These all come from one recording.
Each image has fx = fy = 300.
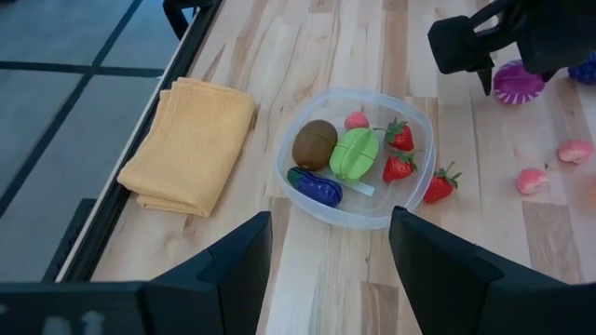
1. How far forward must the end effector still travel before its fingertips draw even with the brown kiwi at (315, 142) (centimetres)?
24.5
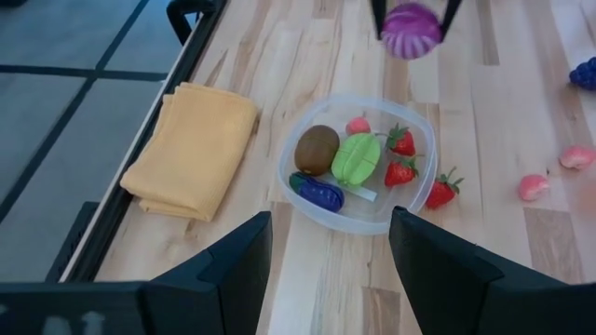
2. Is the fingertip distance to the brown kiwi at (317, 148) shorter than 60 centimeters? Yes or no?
yes
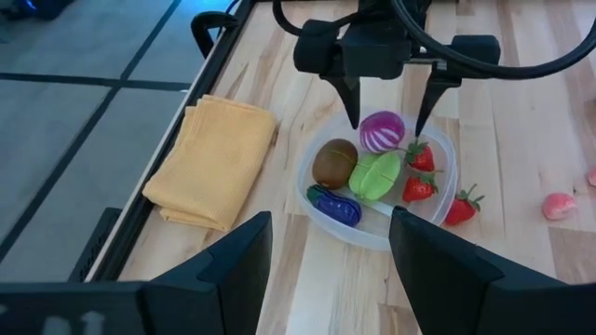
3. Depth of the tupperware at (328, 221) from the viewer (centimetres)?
32.1
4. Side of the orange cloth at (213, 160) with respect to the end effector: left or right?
left
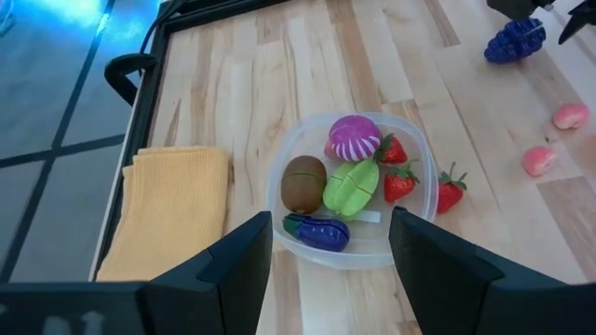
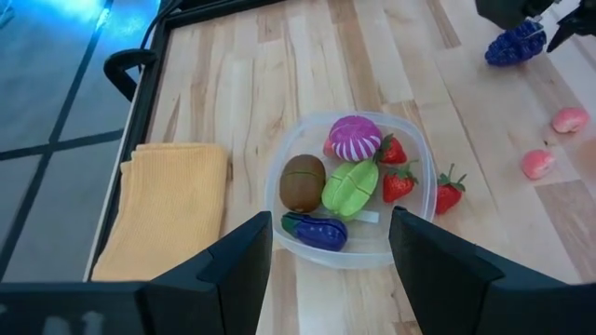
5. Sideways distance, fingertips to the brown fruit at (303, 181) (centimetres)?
left: 0.9
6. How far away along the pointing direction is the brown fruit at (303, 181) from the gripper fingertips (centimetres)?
19.8
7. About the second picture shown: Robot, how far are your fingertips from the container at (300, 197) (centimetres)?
21.4
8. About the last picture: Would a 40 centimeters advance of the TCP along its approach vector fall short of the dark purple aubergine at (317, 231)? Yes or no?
no
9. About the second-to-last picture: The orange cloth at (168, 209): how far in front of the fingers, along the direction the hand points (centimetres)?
23.3
